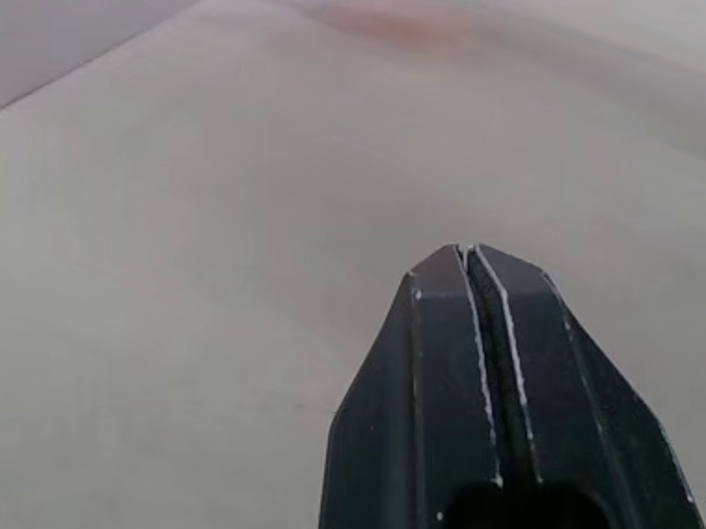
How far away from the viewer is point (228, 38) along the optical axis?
406 mm

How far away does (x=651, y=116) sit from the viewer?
390mm

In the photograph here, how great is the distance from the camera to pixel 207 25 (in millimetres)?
415

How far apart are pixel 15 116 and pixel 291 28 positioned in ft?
0.531

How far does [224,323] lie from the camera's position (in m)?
0.248

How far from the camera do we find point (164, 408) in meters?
0.221

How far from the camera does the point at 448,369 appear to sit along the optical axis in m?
0.068

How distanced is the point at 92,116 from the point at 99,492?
193 millimetres

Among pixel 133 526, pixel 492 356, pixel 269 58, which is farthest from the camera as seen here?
pixel 269 58

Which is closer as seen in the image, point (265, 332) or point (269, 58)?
point (265, 332)

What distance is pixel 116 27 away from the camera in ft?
1.327

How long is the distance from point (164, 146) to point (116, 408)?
0.140m

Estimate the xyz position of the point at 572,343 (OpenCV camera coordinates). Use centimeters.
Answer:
(2.1, 0.8, 7.0)

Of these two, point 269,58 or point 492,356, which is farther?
point 269,58

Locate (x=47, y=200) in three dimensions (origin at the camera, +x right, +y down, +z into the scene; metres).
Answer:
(-0.117, -0.025, 0.290)

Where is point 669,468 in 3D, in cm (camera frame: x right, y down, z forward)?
(2.7, 1.8, 6.2)

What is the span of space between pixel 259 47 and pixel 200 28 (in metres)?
0.039

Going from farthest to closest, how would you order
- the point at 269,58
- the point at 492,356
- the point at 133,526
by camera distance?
the point at 269,58, the point at 133,526, the point at 492,356

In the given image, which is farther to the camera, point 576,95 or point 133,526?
point 576,95

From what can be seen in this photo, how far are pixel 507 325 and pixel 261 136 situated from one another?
279 millimetres

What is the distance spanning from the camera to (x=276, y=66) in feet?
1.270

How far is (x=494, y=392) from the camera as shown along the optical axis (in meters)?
0.067
